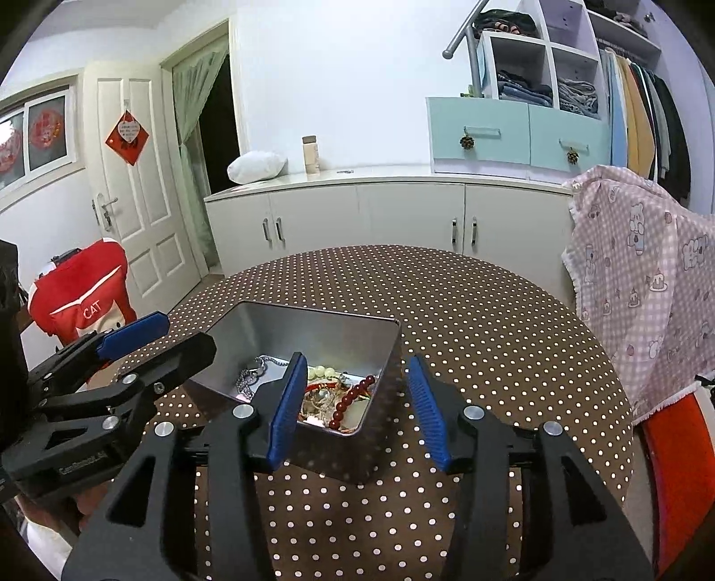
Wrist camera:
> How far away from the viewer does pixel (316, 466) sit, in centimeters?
Approximately 14.4 cm.
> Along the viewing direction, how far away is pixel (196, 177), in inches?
Approximately 79.0 in.
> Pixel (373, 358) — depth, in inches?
Approximately 8.1 in.
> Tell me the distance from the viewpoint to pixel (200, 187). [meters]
Approximately 2.084 m.
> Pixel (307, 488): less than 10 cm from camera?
No.
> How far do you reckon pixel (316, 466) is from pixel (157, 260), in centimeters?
Approximately 209.1 cm.
